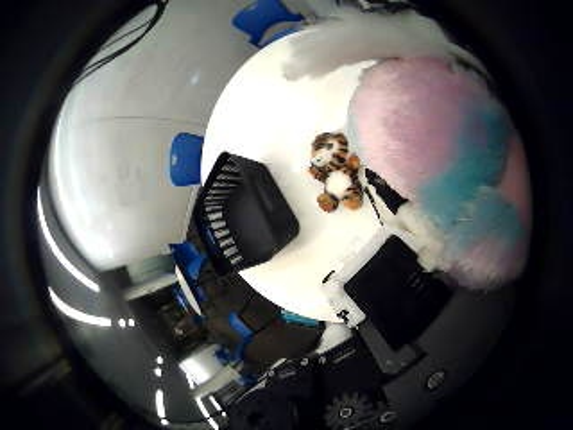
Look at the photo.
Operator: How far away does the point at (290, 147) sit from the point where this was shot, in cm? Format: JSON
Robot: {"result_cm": 35}
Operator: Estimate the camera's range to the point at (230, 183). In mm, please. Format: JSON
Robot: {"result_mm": 446}
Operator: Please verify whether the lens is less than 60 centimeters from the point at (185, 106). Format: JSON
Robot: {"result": false}
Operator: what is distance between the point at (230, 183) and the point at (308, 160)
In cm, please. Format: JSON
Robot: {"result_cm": 28}
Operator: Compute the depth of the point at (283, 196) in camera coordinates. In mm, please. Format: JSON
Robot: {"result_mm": 380}
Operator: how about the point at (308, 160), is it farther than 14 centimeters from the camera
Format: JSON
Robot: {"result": true}
